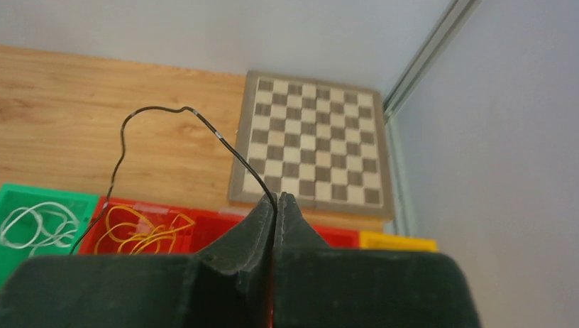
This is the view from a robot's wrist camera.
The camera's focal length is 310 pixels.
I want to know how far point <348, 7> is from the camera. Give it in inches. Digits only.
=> 20.1
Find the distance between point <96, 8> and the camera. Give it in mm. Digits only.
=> 513
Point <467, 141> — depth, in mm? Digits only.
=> 466
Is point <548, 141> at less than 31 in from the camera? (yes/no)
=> yes
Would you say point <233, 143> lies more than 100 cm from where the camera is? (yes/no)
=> no
